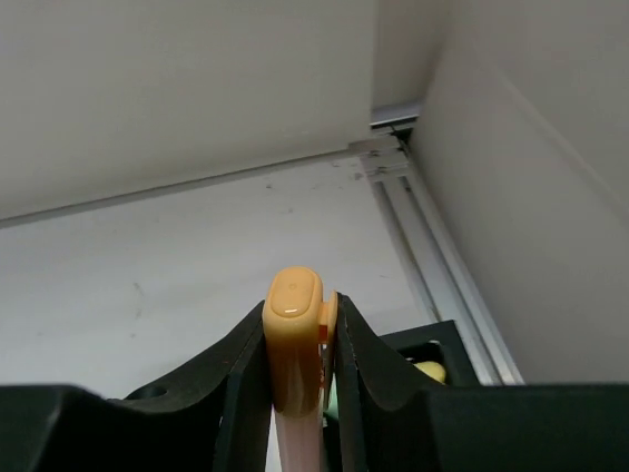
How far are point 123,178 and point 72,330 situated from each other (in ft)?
0.60

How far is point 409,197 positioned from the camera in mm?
503

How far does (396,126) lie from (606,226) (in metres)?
0.32

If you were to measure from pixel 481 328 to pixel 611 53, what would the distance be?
0.24 metres

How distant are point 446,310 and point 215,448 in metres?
0.38

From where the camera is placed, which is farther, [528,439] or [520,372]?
[520,372]

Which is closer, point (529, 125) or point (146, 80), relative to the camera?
point (529, 125)

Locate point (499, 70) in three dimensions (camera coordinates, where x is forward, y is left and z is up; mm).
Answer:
(386, -162, 145)

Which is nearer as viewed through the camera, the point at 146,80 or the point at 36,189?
the point at 146,80

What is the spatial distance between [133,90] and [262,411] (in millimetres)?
400

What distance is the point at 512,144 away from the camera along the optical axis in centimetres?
38.1

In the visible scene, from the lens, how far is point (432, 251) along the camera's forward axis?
459mm

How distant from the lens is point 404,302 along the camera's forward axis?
40.6 cm

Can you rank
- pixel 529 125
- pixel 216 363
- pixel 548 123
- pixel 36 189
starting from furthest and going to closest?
pixel 36 189 → pixel 529 125 → pixel 548 123 → pixel 216 363

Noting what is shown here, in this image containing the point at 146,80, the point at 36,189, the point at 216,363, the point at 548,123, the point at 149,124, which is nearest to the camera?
the point at 216,363

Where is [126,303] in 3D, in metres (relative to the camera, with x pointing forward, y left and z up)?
(0.425, 0.182, -0.065)

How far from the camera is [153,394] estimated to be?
0.232 feet

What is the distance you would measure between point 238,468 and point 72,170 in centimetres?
49.0

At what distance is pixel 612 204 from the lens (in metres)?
0.29

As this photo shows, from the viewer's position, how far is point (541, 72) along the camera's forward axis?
0.33 metres

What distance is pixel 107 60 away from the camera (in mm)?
399

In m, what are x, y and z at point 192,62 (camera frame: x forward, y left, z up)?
(0.418, 0.115, 0.162)

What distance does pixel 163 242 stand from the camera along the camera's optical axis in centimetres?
46.7
